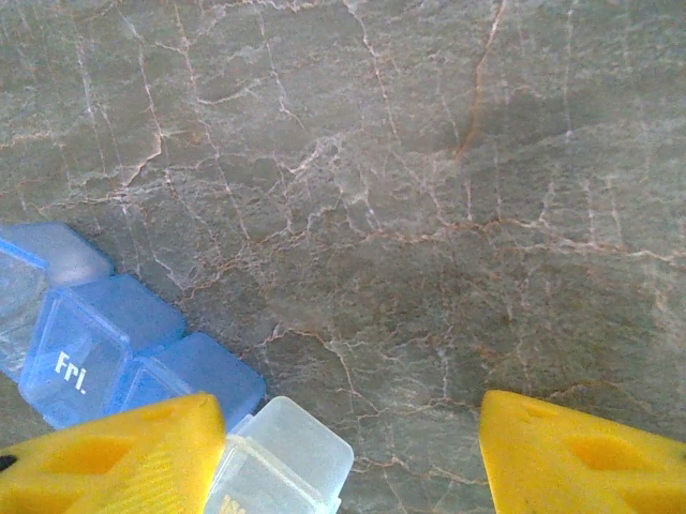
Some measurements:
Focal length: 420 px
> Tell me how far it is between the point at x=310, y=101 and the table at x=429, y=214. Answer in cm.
3.7
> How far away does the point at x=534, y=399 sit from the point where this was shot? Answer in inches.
3.3
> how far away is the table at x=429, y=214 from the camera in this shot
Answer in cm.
9.0
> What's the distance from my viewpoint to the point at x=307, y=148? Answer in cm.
9.6
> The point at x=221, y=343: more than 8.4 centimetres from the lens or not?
yes
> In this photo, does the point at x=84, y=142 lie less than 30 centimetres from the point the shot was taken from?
yes
